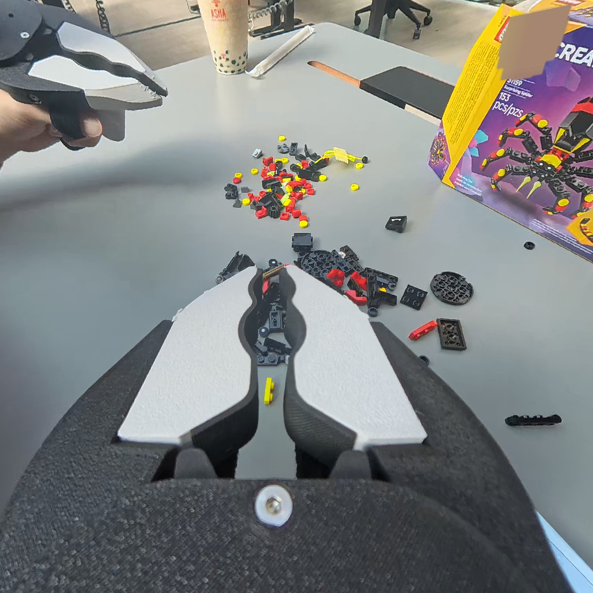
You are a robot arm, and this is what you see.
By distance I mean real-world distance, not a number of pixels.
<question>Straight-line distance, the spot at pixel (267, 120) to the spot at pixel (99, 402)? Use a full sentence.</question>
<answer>The straight-line distance between the spot at pixel (267, 120) and the spot at pixel (99, 402) is 17.8 inches.</answer>
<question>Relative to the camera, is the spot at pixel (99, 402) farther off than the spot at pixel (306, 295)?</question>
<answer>Nope</answer>
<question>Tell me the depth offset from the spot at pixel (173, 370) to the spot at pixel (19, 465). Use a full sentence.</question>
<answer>The range offset of the spot at pixel (19, 465) beyond the spot at pixel (173, 370) is 4.2 inches.</answer>
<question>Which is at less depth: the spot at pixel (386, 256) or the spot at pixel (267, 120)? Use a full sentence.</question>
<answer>Of the spot at pixel (386, 256) and the spot at pixel (267, 120), the shallower in depth is the spot at pixel (386, 256).</answer>
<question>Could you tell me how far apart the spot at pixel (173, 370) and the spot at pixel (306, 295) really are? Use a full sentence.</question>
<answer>A straight line from the spot at pixel (173, 370) to the spot at pixel (306, 295) would be 2.0 inches long.</answer>
